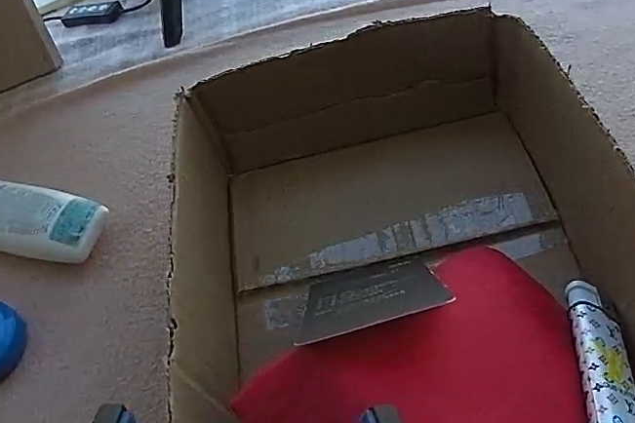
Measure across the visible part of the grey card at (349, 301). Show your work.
Actual size ~ 5.0 cm
Opposite edges: (301, 316), (436, 276)
Size in pixels = sqrt((436 - 301)**2 + (316 - 276)**2) = 141 px
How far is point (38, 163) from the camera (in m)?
0.409
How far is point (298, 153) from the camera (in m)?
0.315
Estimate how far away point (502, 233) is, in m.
0.252
